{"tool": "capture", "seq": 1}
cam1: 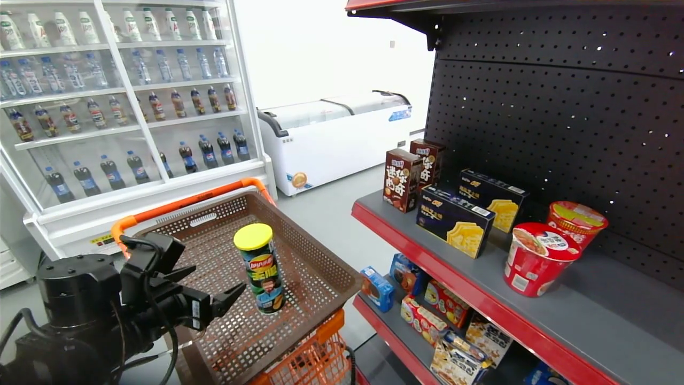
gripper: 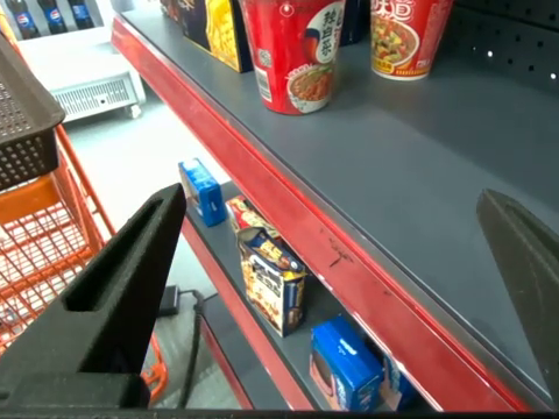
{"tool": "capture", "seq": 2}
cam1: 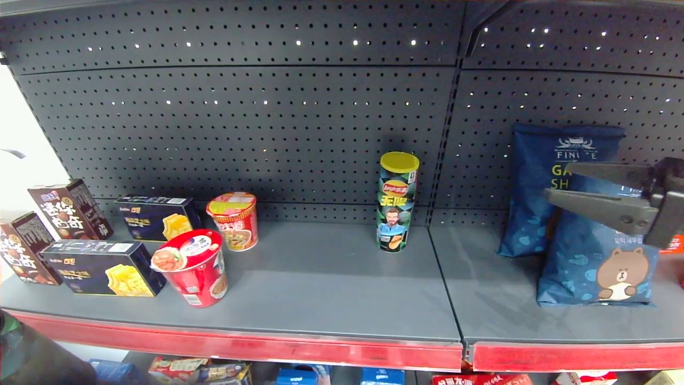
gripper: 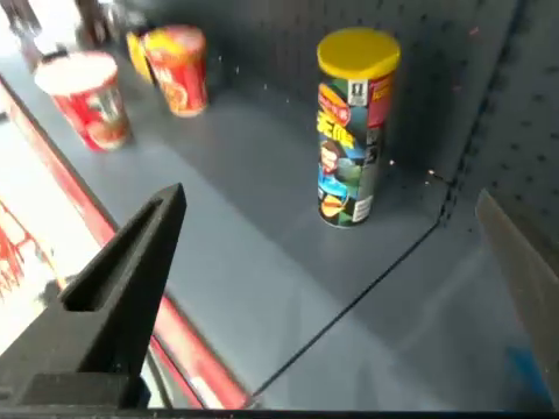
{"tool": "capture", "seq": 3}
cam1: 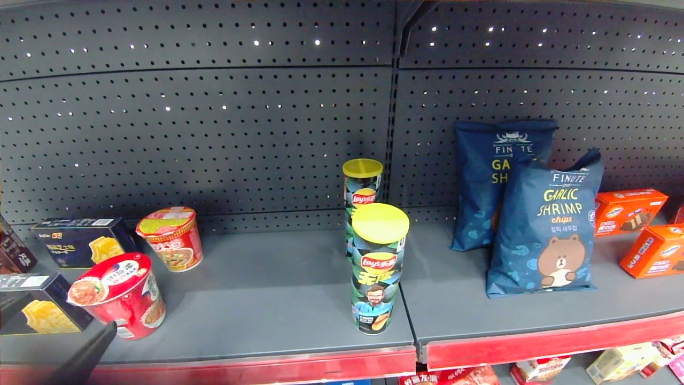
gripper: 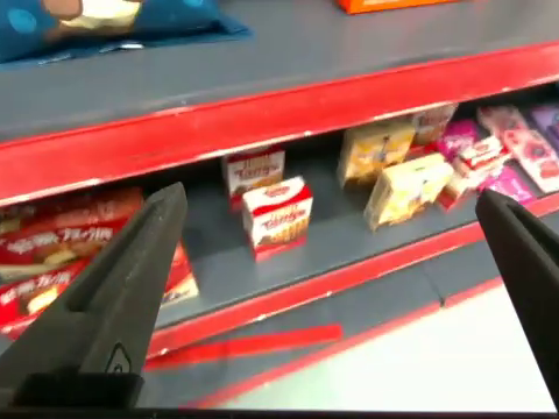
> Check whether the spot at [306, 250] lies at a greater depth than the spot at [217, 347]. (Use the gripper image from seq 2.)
yep
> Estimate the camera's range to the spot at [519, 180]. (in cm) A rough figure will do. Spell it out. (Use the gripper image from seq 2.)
thirty-five centimetres
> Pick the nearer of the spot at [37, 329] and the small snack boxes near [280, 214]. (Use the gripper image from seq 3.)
the spot at [37, 329]
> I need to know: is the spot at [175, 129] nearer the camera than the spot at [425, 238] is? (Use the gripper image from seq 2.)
nope
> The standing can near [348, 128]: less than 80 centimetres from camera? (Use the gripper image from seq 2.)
yep
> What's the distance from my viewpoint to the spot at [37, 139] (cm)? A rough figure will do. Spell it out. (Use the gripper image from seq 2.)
sixty-four centimetres
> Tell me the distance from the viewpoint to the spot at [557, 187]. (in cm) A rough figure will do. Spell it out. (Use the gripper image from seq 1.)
twenty-nine centimetres
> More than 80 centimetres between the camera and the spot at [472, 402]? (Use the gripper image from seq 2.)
nope
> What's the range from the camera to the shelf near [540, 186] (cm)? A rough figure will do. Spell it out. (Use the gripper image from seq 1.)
twenty-nine centimetres
